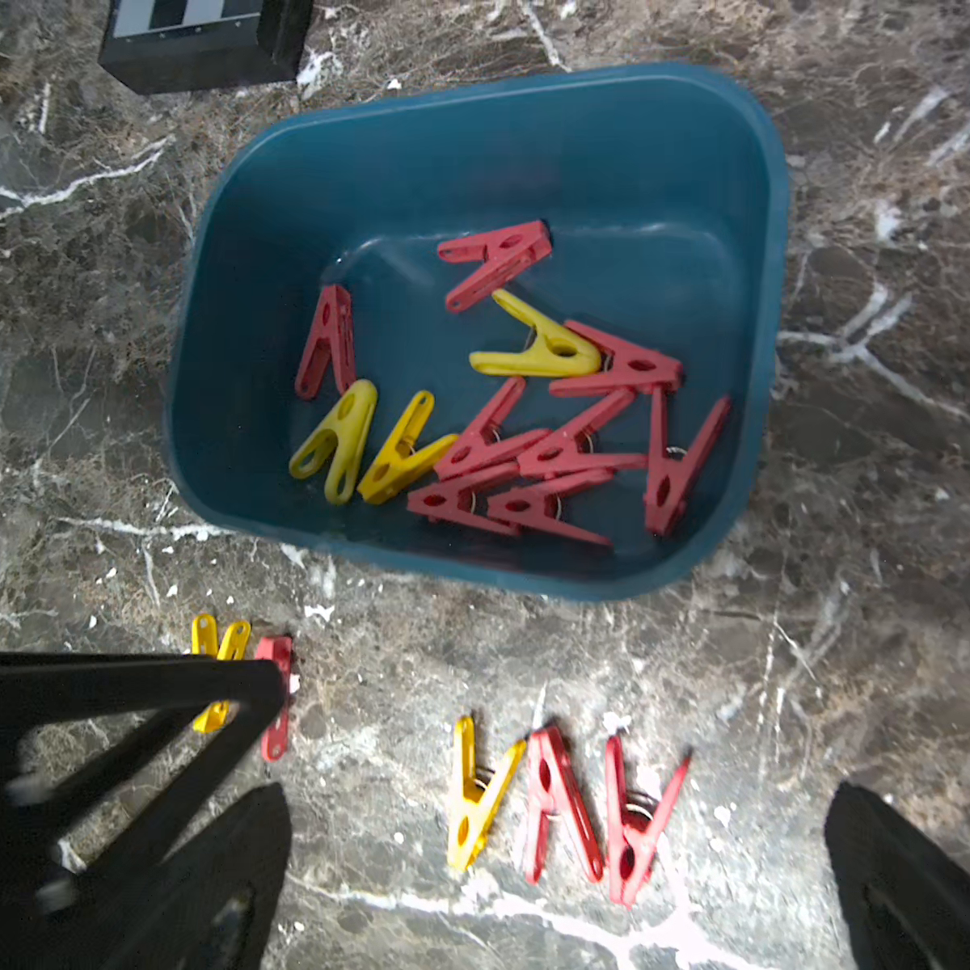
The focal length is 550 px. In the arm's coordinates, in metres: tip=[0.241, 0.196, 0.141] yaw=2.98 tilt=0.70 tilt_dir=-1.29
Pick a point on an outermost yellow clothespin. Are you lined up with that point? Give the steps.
Outermost yellow clothespin: pixel (473, 803)
Spot straight below the gripper: (670, 688)
Error right in the image ≈ -0.082 m
Error up in the image ≈ -0.047 m
Image right, in the arm's axes = (cos(yaw), sin(yaw)) = (cos(2.98), sin(2.98)) = (-0.987, 0.161)
Image up, in the arm's axes = (-sin(yaw), cos(yaw)) = (-0.161, -0.987)
Move = error right · image right + error up · image up = -0.082 · (-0.987, 0.161) + (-0.047) · (-0.161, -0.987) = (0.089, 0.033) m
New position = tip + move = (0.241, 0.196) + (0.089, 0.033) = (0.330, 0.229) m
Length of the move = √(0.089² + 0.033²) = 0.095 m
Lined up (within 0.02 m)? 0.095 ≥ 0.02, so no
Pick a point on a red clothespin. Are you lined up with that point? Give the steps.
Red clothespin: pixel (516, 247)
Spot straight below the gripper: (670, 688)
Error right in the image ≈ -0.062 m
Error up in the image ≈ 0.178 m
Image right, in the arm's axes = (cos(yaw), sin(yaw)) = (cos(2.98), sin(2.98)) = (-0.987, 0.161)
Image up, in the arm's axes = (-sin(yaw), cos(yaw)) = (-0.161, -0.987)
Move = error right · image right + error up · image up = -0.062 · (-0.987, 0.161) + 0.178 · (-0.161, -0.987) = (0.033, -0.186) m
New position = tip + move = (0.241, 0.196) + (0.033, -0.186) = (0.274, 0.010) m
Length of the move = √(0.033² + (-0.186)²) = 0.189 m
Lined up (within 0.02 m)? 0.189 ≥ 0.02, so no
